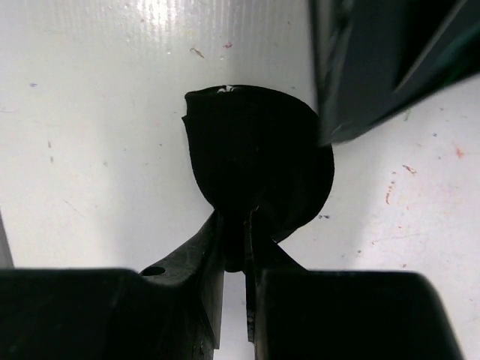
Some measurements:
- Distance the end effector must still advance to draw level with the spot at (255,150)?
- 1.2 centimeters
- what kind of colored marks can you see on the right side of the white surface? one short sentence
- there are small reddish-orange specks and squiggles.
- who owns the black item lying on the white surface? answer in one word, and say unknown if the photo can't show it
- unknown
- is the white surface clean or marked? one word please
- marked
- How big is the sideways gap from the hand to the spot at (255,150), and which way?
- Right 0.9 centimeters
